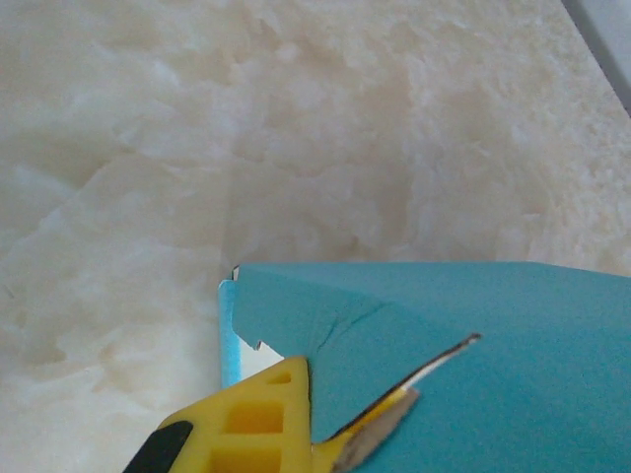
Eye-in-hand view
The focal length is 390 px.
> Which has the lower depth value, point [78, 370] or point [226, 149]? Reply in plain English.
Point [78, 370] is closer to the camera.
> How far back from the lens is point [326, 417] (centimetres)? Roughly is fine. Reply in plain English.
That's 7 cm.
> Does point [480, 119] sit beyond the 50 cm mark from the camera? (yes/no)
No
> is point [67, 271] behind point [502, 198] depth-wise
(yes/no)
No
